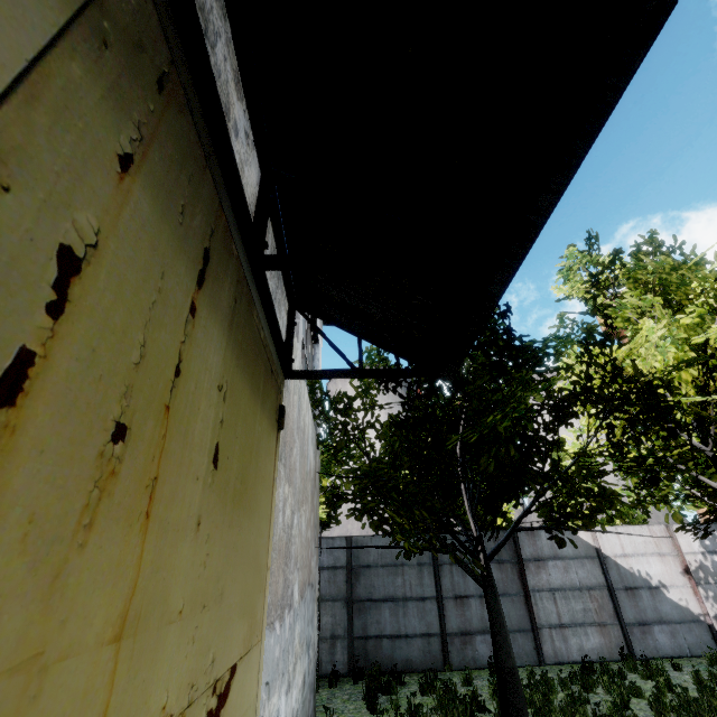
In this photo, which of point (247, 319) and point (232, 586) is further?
point (247, 319)

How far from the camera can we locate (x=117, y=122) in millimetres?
845

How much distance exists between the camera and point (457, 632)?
11188 millimetres

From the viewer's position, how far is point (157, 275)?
40.3 inches

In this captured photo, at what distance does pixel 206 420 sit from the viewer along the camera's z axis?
139 cm

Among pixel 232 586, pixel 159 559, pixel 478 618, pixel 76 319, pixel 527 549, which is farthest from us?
pixel 527 549

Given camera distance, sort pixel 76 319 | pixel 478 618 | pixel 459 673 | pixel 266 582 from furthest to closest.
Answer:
pixel 478 618 > pixel 459 673 > pixel 266 582 > pixel 76 319

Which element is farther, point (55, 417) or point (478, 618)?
point (478, 618)

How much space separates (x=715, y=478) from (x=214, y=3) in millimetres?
10294

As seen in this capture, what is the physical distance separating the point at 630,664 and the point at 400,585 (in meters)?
6.51

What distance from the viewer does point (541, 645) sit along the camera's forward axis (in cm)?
1114

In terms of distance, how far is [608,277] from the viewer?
844cm

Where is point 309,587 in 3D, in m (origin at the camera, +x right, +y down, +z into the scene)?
(-0.81, 3.83, 5.99)

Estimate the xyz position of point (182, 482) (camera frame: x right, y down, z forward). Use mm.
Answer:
(-575, 403, 1168)

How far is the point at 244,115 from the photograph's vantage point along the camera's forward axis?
212cm

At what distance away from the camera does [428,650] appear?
11.0 meters

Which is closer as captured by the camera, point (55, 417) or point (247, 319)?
point (55, 417)

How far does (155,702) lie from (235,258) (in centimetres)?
167

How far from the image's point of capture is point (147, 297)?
38.2 inches

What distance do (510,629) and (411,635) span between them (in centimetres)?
313

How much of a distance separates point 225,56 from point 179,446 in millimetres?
1881

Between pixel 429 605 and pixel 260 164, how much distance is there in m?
13.3

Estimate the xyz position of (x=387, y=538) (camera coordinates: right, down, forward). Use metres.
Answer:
(0.98, 6.18, 12.33)
